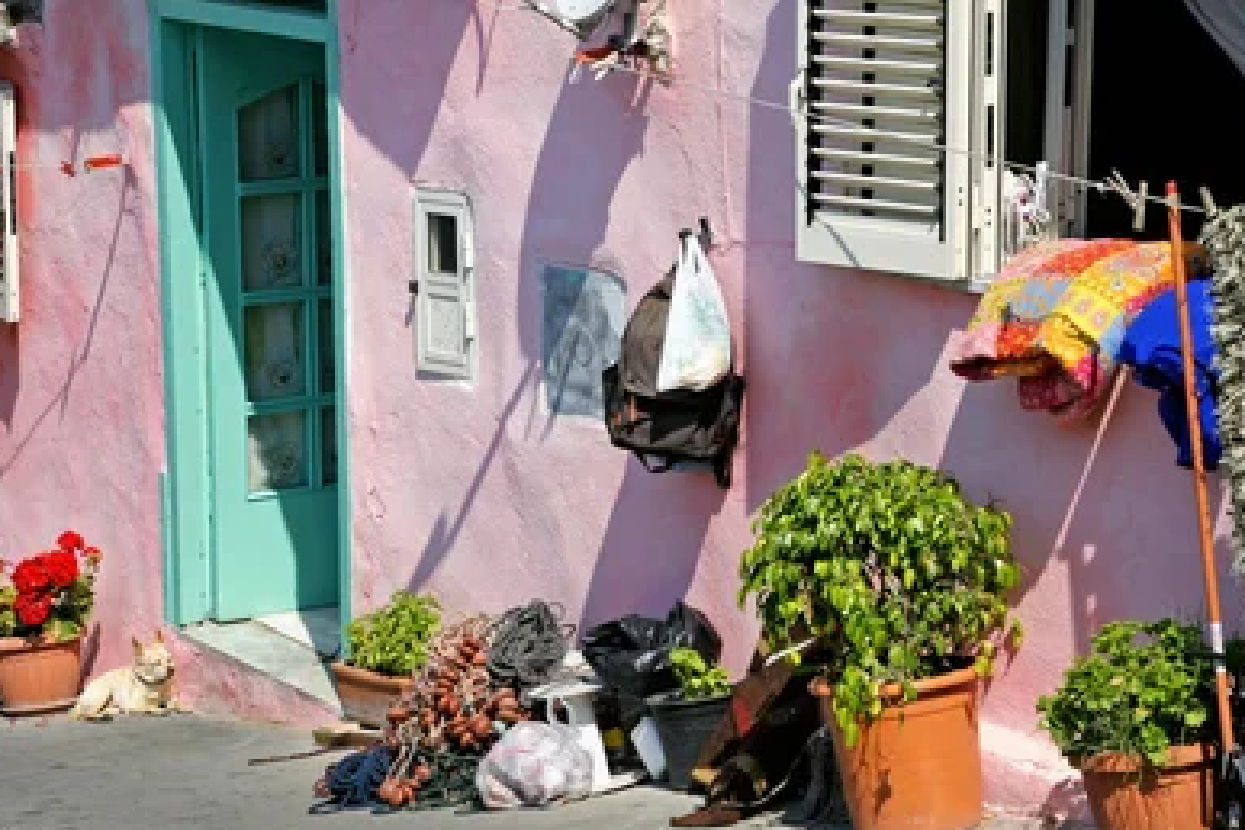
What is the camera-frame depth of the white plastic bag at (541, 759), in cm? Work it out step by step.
Edge pixels: (475, 774), (594, 773)
Actual size parallel to the image plane ≈ 37.7 cm
Apparent size = √((594 − 475)² + (774 − 773)²) = 119 px
Focal length ≈ 3280 px
Depth = focal length × actual size / apparent size = 3280 × 37.7 / 119 = 1039.1 cm
